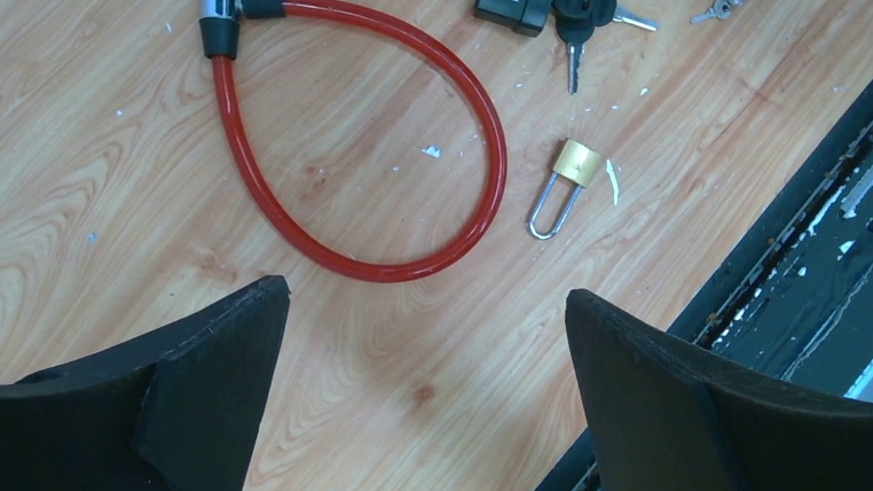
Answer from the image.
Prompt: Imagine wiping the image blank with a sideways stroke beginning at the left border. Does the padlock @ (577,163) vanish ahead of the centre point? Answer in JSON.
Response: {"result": "no"}

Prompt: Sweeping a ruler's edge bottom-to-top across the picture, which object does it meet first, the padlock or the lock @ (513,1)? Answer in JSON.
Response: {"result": "the padlock"}

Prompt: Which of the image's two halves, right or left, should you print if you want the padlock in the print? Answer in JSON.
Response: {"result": "right"}

